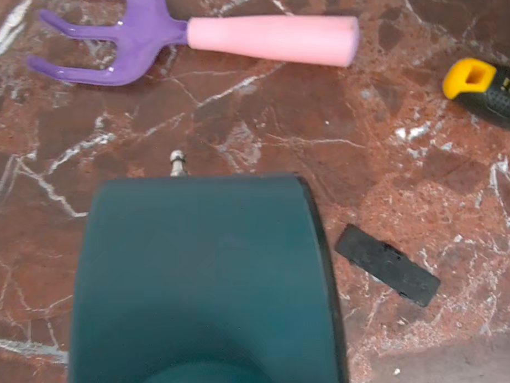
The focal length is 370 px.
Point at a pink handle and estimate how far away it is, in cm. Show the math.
Location: (201, 37)
Endpoints: (186, 38), (358, 41)
Size in pixels = sqrt((358 - 186)^2 + (41 - 38)^2) = 172 px
True size ≈ 10.3 cm
Depth = focal length * true size / size in pixels = 370 * 10.3 / 172 = 22.2 cm
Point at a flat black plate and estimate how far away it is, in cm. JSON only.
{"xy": [388, 273], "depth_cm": 21.4}
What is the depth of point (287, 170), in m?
0.232
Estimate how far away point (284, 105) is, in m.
0.236
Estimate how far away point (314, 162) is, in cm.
22.9
